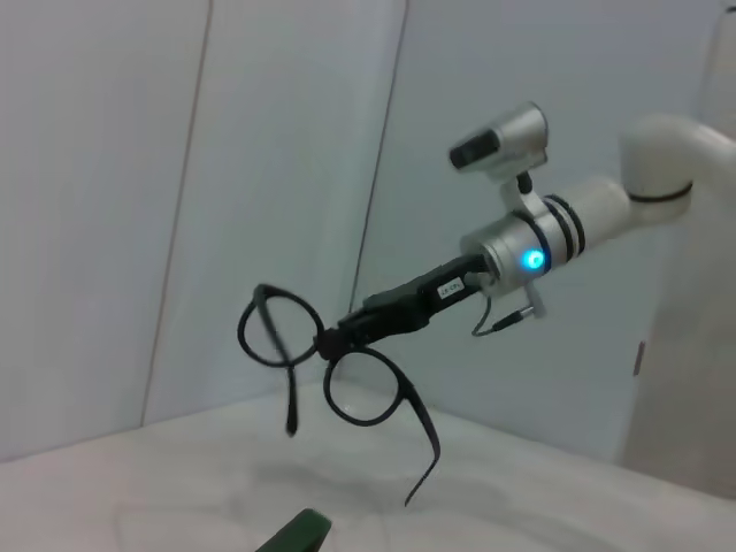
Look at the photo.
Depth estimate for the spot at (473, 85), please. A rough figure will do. 92 cm
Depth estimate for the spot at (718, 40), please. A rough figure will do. 78 cm
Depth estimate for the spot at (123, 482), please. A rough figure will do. 56 cm
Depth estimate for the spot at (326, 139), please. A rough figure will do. 86 cm
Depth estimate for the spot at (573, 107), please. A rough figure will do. 86 cm
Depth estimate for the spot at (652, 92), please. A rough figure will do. 81 cm
